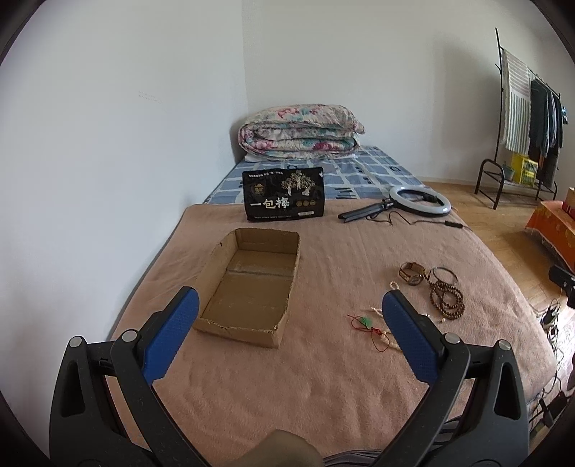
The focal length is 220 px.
(1) Is the spot at (130, 316) nearer to the point the photo was taken from than the spot at (299, 160)? (Y/N)
Solution: Y
(2) Checking: how far is the spot at (206, 148) from the spot at (408, 148)? Reply in plain English.
Solution: In the real scene, the spot at (206, 148) and the spot at (408, 148) are separated by 161.1 cm, point to point.
(3) farther from camera: the spot at (408, 148) or the spot at (206, 148)? Reply in plain English.
Solution: Of the spot at (408, 148) and the spot at (206, 148), the more distant from the viewpoint is the spot at (408, 148).
(4) Please report the distance between the lens and the spot at (346, 244). Reply in plain English.
Solution: The spot at (346, 244) is at a depth of 54.3 cm.
